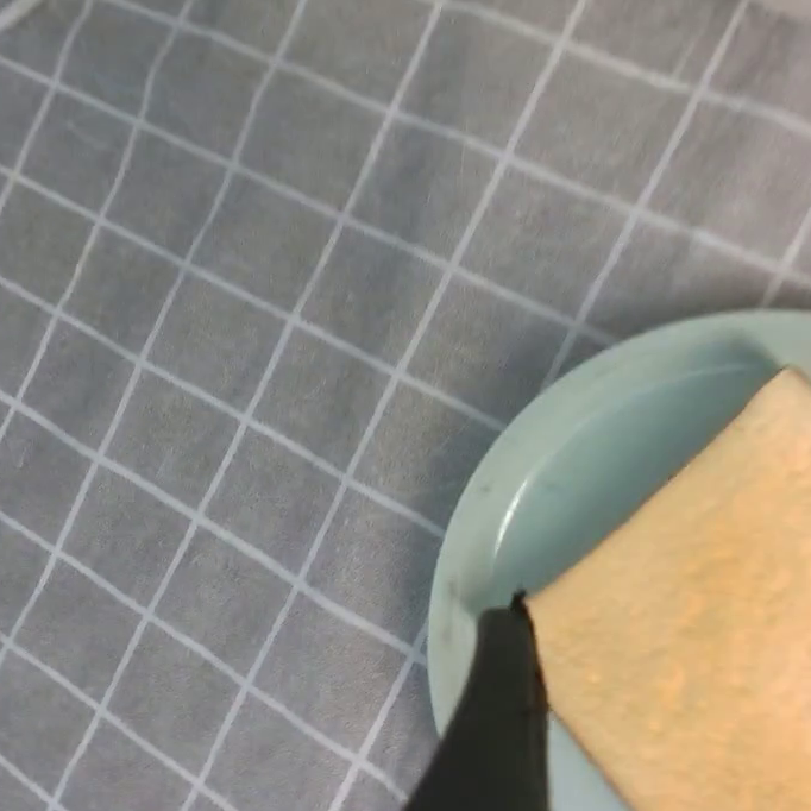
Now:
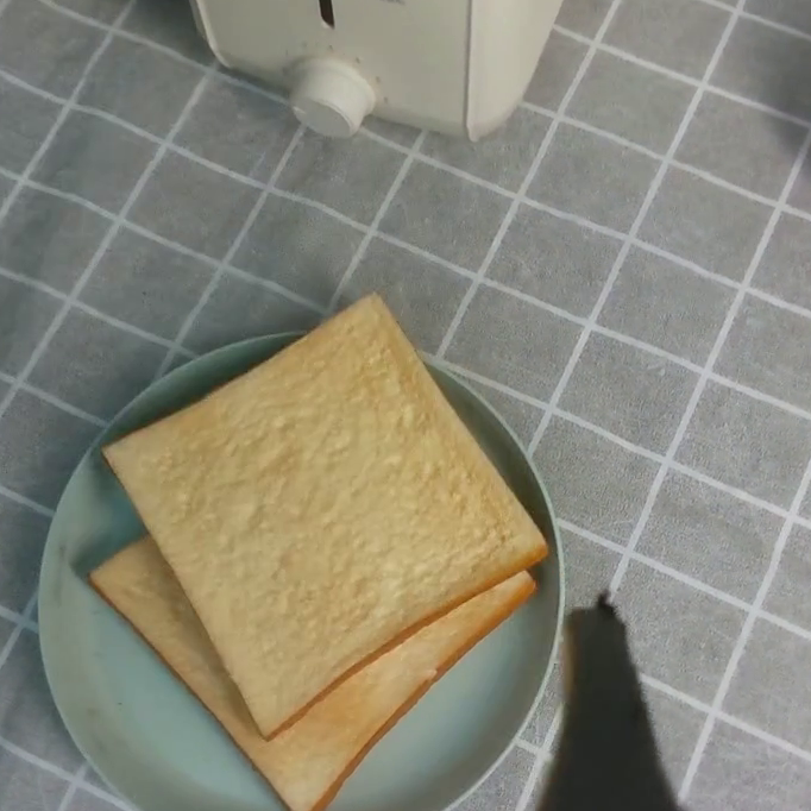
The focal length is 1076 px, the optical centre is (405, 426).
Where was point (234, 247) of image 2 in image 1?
[652, 184]
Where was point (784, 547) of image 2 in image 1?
out of view
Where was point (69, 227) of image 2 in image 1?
[447, 172]
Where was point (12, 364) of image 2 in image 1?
[390, 350]
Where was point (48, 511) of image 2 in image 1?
[436, 530]
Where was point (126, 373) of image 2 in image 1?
[518, 359]
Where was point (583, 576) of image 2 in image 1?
out of view
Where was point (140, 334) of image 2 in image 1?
[534, 309]
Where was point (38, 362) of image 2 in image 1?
[418, 346]
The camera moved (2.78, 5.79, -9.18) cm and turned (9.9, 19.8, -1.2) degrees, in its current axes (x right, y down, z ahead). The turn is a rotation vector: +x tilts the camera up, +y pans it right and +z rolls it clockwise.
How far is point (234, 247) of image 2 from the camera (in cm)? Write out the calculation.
Same point in image 1: (652, 184)
Lens distortion: small
Corrected for the turn = (652, 184) rotated by (-9.9, -19.8, 1.2) degrees = (276, 379)
Shift in y = 379 - 247 = 132 px
Pixels from centre = 379 - 426 = -47 px
Depth = (focal length * move down - pixels from centre * move ahead) / shift = (1076 * 5.79 - (-47) * (-9.18)) / 132 = (6230.04 - 431.46) / 132 = 5798.58 / 132 = 43.9 cm
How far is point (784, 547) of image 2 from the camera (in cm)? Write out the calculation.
Same point in image 1: out of view, so can't triangulate
Depth by eye: about 39.3 cm
